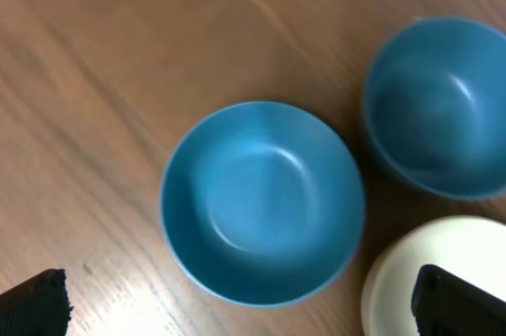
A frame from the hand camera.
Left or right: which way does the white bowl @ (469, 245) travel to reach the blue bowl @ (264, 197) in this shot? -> Left
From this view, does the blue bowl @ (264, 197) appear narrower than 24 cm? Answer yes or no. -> Yes
